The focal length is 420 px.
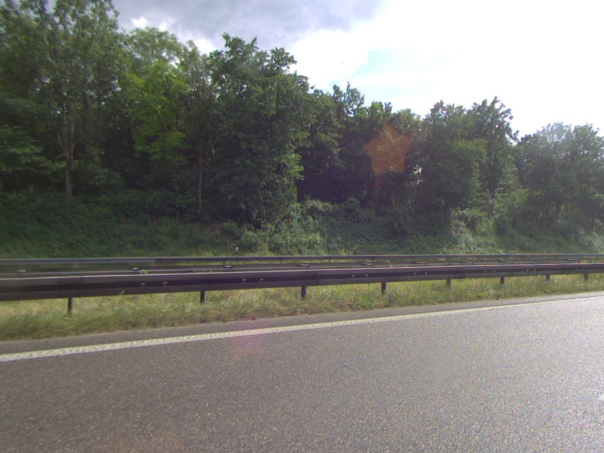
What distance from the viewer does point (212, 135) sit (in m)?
35.0

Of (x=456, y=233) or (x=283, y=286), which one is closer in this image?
(x=283, y=286)

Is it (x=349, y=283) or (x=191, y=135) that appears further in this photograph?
(x=191, y=135)

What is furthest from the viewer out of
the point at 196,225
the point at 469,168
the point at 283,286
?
the point at 469,168

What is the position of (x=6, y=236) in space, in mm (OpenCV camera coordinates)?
(-18225, 627, 27843)

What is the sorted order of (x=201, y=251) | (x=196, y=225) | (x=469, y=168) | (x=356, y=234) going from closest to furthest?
(x=201, y=251) < (x=196, y=225) < (x=356, y=234) < (x=469, y=168)

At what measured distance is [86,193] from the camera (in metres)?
34.6

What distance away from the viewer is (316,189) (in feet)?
201

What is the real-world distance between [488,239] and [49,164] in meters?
41.2

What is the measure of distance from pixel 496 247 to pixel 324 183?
24568 mm

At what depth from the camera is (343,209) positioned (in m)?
41.7

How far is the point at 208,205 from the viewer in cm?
3614

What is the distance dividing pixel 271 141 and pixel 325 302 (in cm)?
2818

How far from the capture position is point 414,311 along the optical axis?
25.4 feet

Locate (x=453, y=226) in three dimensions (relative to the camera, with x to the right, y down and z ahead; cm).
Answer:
(1724, -1, 4649)

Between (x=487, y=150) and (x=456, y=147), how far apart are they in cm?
1203

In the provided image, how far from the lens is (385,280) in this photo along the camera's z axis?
9.95 meters

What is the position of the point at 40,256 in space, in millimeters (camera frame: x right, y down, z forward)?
(-14100, 1559, 24183)

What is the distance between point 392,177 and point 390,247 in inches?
358

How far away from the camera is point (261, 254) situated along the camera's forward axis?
2942 cm

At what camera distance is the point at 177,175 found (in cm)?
3596

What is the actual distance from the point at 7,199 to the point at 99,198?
5.87 metres

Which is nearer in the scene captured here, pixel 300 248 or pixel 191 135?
pixel 300 248
